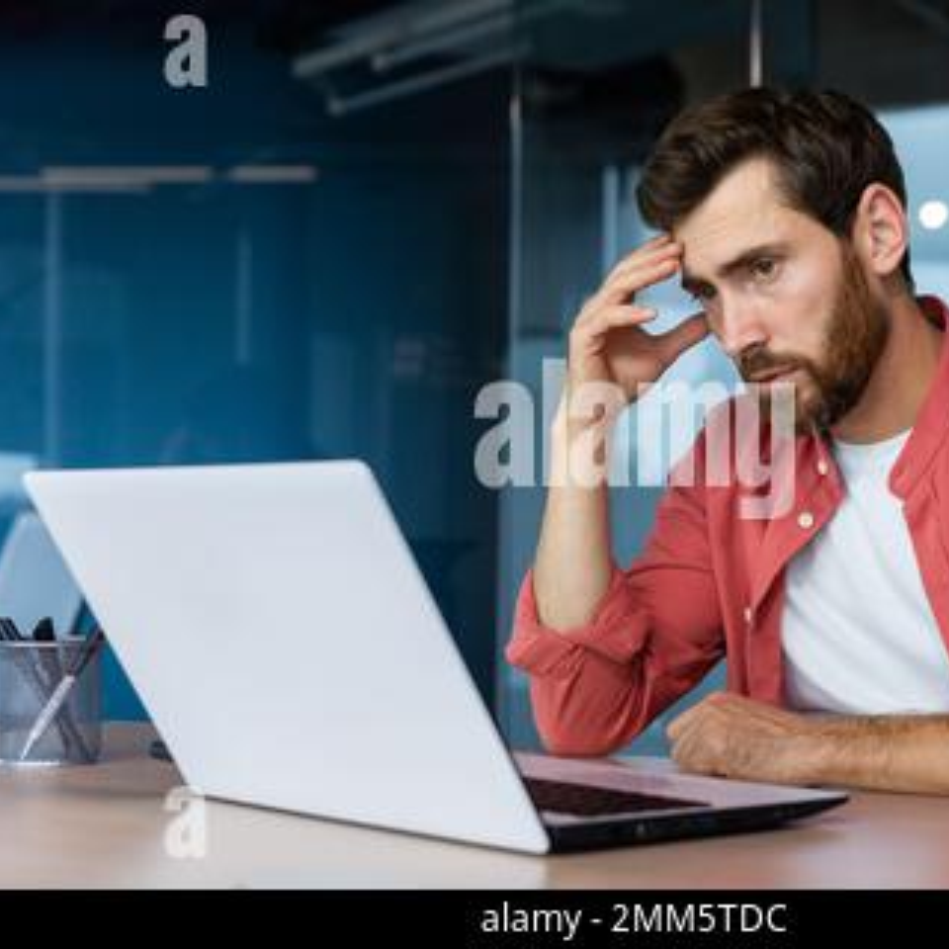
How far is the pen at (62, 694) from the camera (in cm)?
279.9
